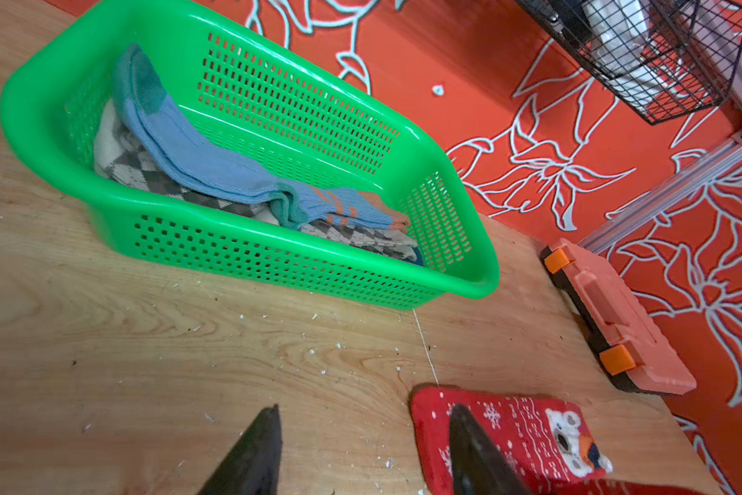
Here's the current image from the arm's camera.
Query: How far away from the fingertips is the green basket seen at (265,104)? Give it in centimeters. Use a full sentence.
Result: Measured at the fingertips, my distance to the green basket is 36.2 centimetres.
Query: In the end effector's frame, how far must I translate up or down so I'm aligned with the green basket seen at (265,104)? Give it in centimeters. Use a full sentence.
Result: The up/down offset of the green basket seen at (265,104) from the tool axis, in the gripper's own frame, is 5.4 centimetres up.
